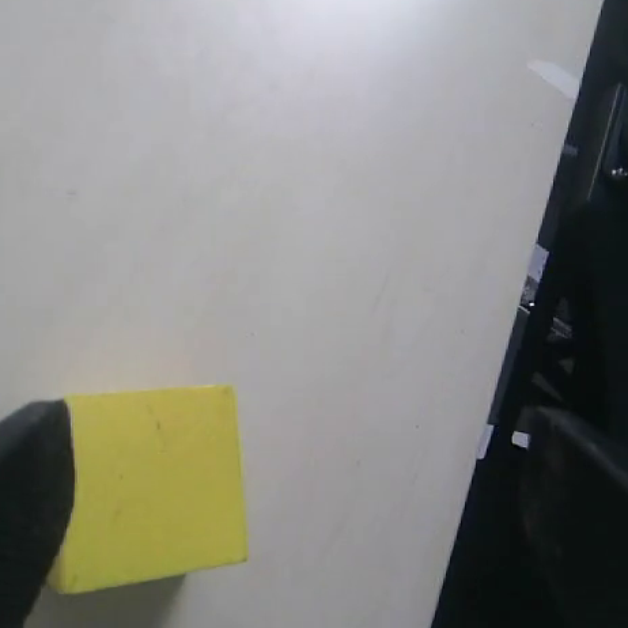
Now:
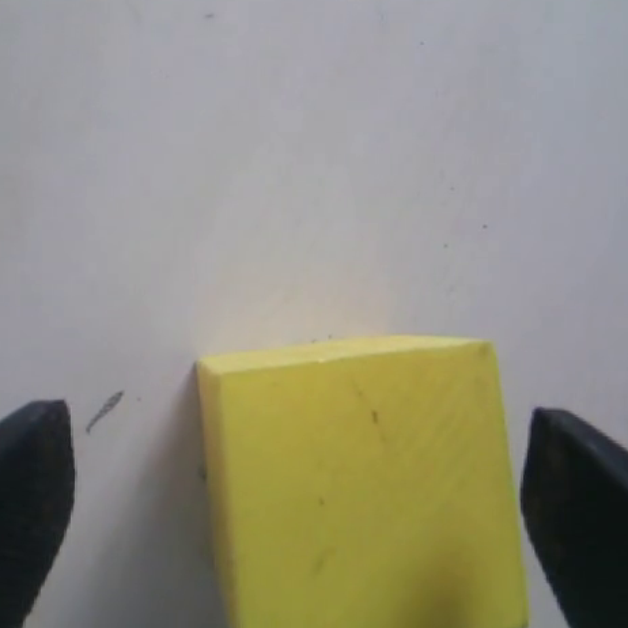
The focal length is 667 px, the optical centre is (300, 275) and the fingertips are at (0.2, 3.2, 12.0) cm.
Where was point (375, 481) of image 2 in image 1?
[156, 464]
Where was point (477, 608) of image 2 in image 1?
[215, 545]
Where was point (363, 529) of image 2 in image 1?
[147, 493]
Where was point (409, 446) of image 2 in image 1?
[178, 444]
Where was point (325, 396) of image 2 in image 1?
[129, 412]
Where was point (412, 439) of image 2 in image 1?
[180, 440]
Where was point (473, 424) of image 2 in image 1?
[218, 433]
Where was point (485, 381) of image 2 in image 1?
[226, 408]
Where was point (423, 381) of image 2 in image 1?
[189, 406]
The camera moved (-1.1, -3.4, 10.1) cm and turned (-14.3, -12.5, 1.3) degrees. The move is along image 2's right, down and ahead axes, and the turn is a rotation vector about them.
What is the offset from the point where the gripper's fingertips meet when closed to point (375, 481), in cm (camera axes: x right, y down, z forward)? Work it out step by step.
Same point in image 1: (156, 464)
Lens distortion: small
Corrected for the turn = (156, 464) rotated by (14.3, 12.5, -1.3) degrees = (309, 291)
Shift in y = 291 - 481 = -190 px
Pixels from centre = 291 - 275 = 16 px
Depth = (focal length * move down - pixels from centre * move ahead) / shift = (667 * (-3.4) - 16 * 10.1) / (-190) = (-2267.8 - 161.6) / (-190) = -2429.4 / (-190) = 12.8 cm
Right of the camera = (x - centre x) * depth / focal length = (375 - 300) * 12.8 / 667 = 1.4 cm
Down from the camera = (y - centre y) * depth / focal length = (481 - 275) * 12.8 / 667 = 4.0 cm
Offset = (right, down, depth) - fingertips = (1.4, 4.0, 12.8) - (0.2, 3.2, 12.0) = (1.2, 0.8, 0.8) cm
Would closing now pinch that exact spot? maybe
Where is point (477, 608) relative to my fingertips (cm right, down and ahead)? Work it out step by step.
Same point in image 1: (215, 545)
Lens distortion: small
Corrected for the turn = (215, 545) rotated by (14.3, 12.5, -1.3) degrees = (367, 365)
Shift in y = 365 - 608 = -243 px
Pixels from centre = 365 - 275 = 90 px
Depth = (focal length * move down - pixels from centre * move ahead) / shift = (667 * (-3.4) - 90 * 10.1) / (-243) = (-2267.8 - 909) / (-243) = -3176.8 / (-243) = 13.1 cm
Right of the camera: about 3.4 cm
Down from the camera: about 6.4 cm
Offset = (right, down, depth) - fingertips = (3.4, 6.4, 13.1) - (0.2, 3.2, 12.0) = (3.2, 3.2, 1.1) cm
Would closing now pinch that exact spot? no
